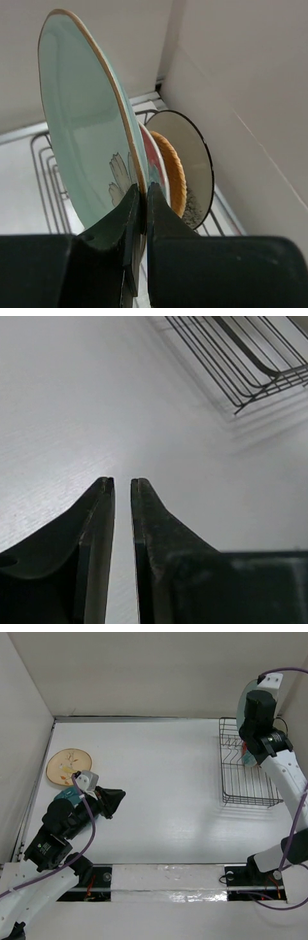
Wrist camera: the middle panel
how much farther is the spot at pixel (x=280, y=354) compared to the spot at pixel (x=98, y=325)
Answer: 12.8 cm
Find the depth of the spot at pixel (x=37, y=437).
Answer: 46.4 cm
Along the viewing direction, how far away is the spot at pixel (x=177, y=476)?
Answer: 50.7 cm
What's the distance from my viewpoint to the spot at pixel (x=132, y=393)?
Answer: 55.0 cm
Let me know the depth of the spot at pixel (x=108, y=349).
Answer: 57.7 cm
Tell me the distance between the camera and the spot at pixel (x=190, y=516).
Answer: 48.3 cm
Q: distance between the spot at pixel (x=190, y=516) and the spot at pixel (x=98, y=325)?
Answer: 32.1 cm
